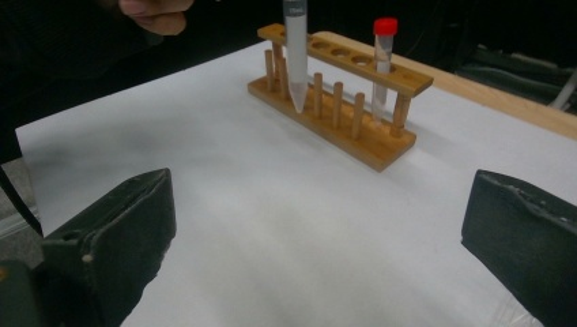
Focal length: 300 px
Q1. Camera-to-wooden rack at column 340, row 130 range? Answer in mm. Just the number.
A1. 348

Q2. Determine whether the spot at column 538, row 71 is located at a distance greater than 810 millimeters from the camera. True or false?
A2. True.

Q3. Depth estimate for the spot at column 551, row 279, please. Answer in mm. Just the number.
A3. 61

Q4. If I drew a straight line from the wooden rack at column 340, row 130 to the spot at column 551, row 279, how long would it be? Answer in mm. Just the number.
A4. 293

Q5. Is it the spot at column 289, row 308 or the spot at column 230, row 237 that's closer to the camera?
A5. spot at column 289, row 308

